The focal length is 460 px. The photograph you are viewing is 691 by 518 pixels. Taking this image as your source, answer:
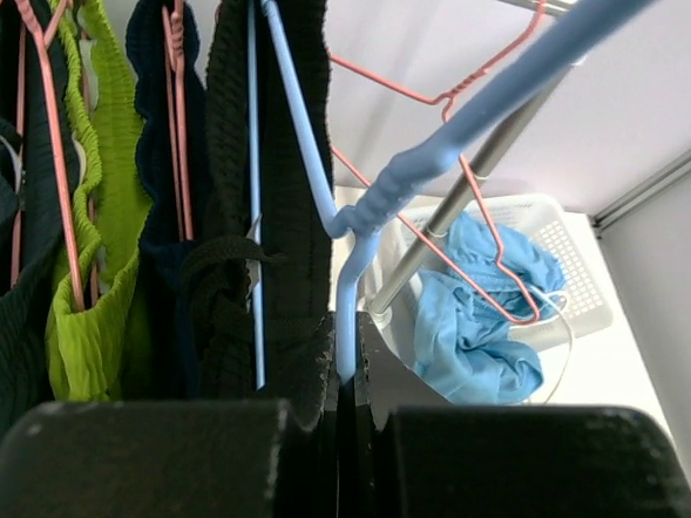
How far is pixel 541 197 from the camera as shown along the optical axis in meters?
0.797

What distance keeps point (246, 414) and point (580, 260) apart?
2.771 ft

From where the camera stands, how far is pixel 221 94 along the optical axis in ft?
0.680

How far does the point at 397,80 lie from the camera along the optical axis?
61.1 cm

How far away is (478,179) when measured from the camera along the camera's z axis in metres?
0.401

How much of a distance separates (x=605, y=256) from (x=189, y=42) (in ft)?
3.097

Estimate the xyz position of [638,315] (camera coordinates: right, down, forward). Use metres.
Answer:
(0.601, 0.117, 0.916)

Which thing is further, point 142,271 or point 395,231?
point 395,231

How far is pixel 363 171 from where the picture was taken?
0.778 m

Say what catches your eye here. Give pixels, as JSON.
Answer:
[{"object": "blue hanger", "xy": [445, 155]}, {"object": "pink hangers", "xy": [58, 155]}]

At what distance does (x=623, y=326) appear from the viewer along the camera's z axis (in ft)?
2.819

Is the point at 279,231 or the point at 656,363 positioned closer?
the point at 279,231

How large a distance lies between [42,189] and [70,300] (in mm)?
102

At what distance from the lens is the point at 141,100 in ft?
1.147

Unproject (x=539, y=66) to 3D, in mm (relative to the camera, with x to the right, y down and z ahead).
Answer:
(28, -28, 65)

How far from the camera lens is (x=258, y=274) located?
205mm

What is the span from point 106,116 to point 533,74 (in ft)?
1.338

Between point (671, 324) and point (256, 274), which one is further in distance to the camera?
point (671, 324)
